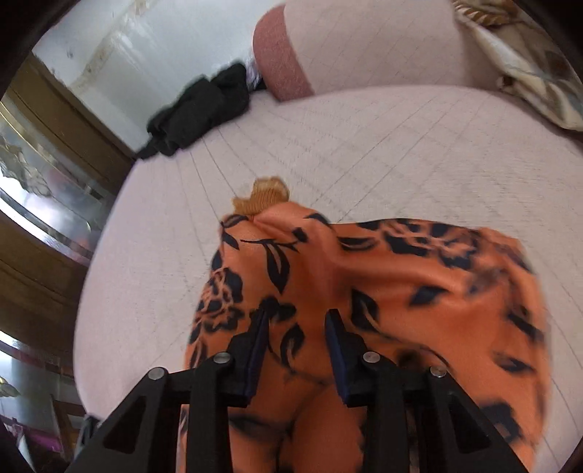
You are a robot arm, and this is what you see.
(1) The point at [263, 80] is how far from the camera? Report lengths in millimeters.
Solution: 371
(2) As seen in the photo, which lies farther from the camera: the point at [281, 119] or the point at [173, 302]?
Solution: point at [281, 119]
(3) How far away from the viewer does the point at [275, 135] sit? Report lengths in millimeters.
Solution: 295
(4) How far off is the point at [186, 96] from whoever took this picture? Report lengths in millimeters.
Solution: 348
